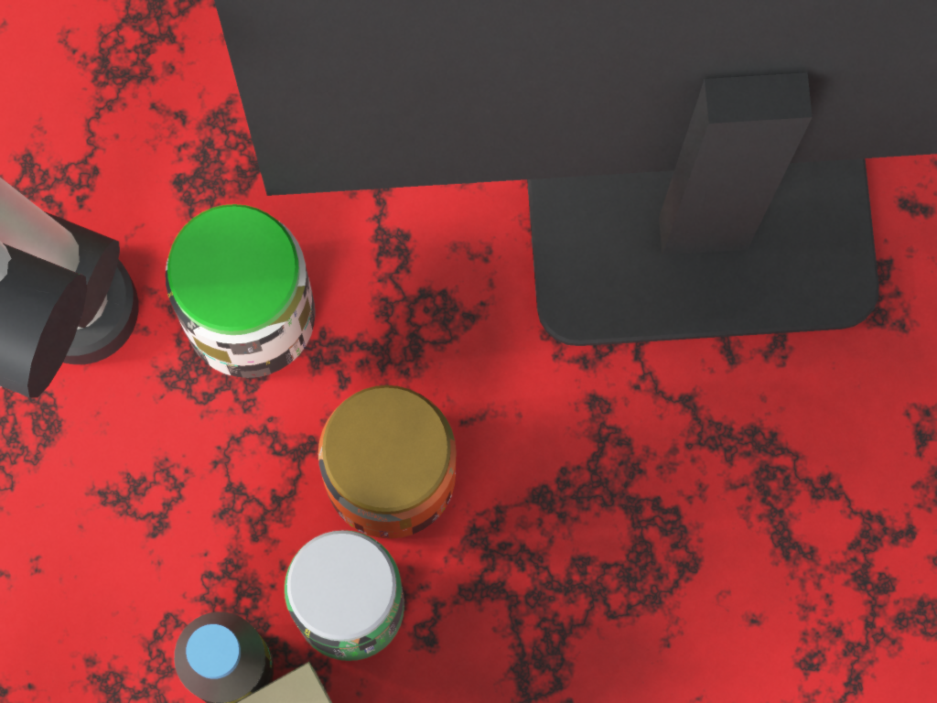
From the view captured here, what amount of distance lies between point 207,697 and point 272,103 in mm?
358

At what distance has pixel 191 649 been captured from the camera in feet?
4.321

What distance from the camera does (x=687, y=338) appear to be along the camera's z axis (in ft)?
4.851

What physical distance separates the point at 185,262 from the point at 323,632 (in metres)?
0.232

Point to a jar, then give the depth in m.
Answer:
[388,461], 1.364 m

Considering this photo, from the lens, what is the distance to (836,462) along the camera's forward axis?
4.814ft

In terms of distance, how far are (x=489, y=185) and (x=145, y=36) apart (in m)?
0.248

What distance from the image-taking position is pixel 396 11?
3.622 feet

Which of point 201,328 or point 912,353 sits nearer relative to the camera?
point 201,328

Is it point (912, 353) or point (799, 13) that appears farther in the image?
point (912, 353)

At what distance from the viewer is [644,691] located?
4.708ft

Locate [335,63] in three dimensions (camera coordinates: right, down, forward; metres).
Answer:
(-0.067, -0.146, 1.170)

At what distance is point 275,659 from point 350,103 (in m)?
0.387

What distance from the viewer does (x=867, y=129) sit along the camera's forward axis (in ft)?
4.397

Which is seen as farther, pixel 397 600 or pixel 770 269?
pixel 770 269

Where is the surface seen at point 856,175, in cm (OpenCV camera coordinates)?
(25.2, -11.4, 149.8)

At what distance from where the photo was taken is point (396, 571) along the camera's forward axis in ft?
4.424

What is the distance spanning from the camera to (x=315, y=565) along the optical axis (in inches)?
52.37
